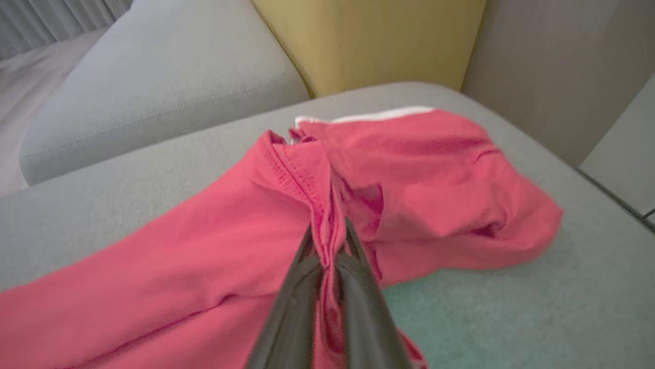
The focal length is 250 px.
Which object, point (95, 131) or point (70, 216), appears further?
point (95, 131)

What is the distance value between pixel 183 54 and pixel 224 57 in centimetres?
10.1

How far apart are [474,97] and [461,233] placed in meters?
0.504

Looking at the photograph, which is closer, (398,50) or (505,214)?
(505,214)

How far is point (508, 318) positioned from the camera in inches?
5.74

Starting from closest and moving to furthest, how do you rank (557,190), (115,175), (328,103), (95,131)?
1. (557,190)
2. (115,175)
3. (328,103)
4. (95,131)

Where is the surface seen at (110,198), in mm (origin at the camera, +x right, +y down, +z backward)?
(-205, -6, -233)

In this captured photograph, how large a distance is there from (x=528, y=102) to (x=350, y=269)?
1.794 feet

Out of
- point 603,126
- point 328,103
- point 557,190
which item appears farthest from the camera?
point 603,126

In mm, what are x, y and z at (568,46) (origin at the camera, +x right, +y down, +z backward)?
(358, -235, -354)

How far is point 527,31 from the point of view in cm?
39.3

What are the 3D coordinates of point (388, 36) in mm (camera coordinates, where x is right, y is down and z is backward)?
(98, -270, -400)

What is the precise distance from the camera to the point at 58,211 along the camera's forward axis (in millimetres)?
232

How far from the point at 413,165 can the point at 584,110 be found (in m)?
0.471

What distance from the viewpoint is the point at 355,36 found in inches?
15.40

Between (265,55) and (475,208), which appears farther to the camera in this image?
(265,55)

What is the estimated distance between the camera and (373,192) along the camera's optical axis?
5.44 inches

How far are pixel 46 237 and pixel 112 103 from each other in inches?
13.21

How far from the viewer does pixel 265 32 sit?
1.999 feet

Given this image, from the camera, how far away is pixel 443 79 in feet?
1.620

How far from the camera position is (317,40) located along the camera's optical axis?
432 mm

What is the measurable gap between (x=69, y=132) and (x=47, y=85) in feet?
6.378

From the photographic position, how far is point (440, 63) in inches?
18.31
